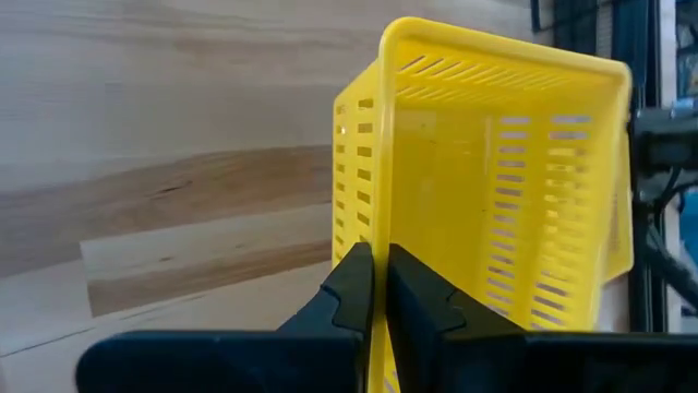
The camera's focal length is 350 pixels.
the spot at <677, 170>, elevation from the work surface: 3.9cm
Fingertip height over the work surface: 15.6cm
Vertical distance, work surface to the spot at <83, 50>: 0.0cm
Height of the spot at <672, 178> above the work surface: 3.3cm
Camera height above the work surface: 24.7cm
